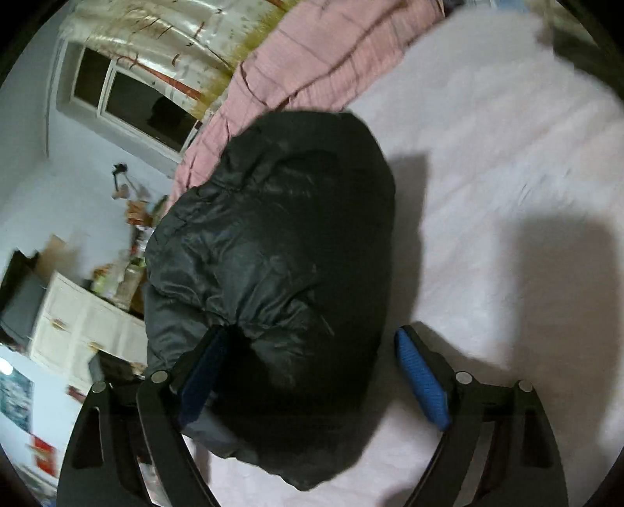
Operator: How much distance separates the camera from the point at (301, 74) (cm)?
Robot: 39.0 cm
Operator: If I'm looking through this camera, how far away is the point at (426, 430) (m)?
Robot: 0.082 m
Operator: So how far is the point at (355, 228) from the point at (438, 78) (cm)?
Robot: 26.8 cm
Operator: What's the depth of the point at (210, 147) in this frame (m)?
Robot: 0.656 m
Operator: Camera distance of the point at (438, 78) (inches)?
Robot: 7.8 in
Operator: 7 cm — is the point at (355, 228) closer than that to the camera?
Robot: no
